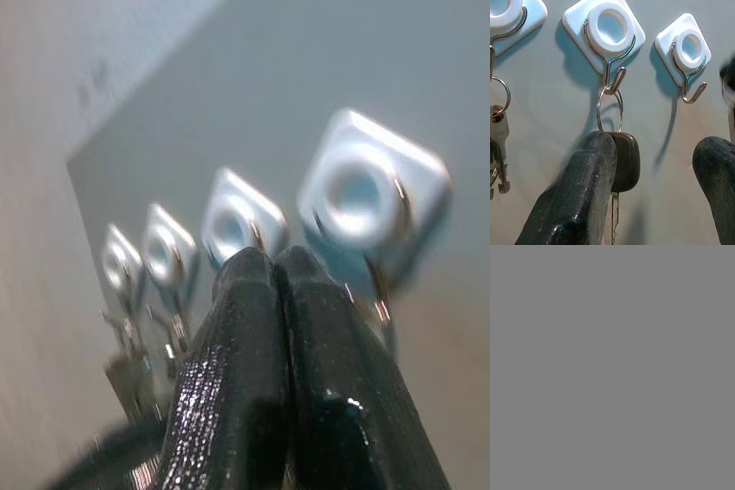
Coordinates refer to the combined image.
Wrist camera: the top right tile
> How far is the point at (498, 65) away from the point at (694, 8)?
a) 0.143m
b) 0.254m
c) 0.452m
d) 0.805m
a
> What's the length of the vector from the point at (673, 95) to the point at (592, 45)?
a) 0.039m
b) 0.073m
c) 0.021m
b
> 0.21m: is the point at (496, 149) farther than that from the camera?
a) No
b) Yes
a
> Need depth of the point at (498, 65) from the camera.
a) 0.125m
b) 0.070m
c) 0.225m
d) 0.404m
a
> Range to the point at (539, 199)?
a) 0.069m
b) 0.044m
a
